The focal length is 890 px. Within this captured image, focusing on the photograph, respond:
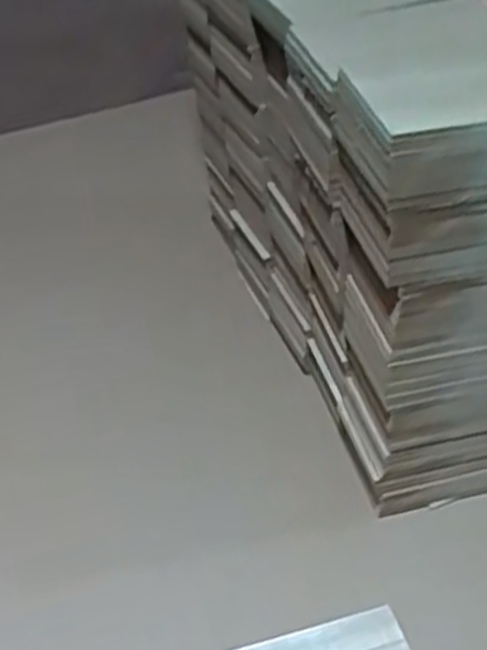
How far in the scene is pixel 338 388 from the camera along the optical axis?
86.6 centimetres

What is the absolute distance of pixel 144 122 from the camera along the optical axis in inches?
52.25

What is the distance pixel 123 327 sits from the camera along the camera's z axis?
1.412 metres

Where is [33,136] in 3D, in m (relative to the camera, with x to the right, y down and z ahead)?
(-0.333, -0.298, 1.425)

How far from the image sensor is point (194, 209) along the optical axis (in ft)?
4.005

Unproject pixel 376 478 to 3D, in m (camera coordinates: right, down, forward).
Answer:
(0.117, 0.134, 0.777)

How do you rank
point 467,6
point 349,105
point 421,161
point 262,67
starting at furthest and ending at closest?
point 262,67 → point 467,6 → point 349,105 → point 421,161

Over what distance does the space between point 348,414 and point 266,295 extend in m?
0.264

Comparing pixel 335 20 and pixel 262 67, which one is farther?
pixel 262 67

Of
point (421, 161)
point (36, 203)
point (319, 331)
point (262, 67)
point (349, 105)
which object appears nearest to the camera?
point (421, 161)

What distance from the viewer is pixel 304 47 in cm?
69.8

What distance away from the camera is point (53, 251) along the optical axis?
143.7 centimetres

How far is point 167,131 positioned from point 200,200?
0.152 meters

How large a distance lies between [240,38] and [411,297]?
0.310m

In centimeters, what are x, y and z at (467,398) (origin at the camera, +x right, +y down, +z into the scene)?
(18.3, 6.0, 72.9)

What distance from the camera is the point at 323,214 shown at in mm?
736

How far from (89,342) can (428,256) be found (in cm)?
87.3

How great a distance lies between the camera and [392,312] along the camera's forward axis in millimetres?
649

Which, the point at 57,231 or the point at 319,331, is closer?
the point at 319,331

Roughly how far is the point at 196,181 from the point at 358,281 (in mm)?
574

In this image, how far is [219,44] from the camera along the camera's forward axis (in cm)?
92.3

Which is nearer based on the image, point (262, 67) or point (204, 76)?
point (262, 67)

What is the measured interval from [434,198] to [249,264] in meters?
0.503
